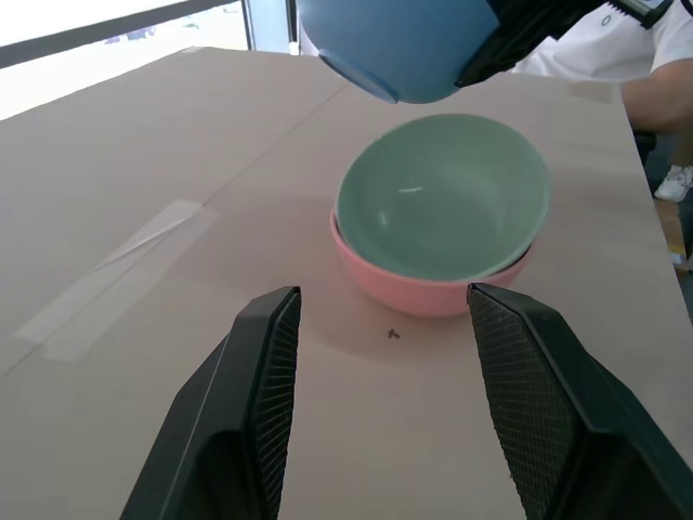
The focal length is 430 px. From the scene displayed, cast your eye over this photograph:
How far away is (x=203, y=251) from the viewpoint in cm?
34.4

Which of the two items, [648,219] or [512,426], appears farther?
[648,219]

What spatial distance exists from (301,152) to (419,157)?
0.188 meters

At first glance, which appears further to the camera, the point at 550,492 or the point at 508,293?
the point at 508,293

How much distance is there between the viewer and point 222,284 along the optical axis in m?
0.315

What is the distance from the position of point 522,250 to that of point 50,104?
701 mm

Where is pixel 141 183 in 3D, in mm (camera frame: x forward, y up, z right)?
(430, 79, -208)

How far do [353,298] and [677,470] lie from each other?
0.244 metres

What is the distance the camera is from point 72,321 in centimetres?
29.3

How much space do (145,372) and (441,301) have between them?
0.184 m

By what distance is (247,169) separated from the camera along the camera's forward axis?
444mm

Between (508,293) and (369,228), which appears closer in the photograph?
(508,293)

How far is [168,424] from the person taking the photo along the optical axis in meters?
0.062

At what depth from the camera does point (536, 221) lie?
0.252 m

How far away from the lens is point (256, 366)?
6.7 cm

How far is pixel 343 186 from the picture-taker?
29.4 cm

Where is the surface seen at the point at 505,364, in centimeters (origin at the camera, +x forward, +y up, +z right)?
(8.1, -2.0, 3.0)

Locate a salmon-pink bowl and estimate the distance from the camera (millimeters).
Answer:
(427, 291), 241 millimeters
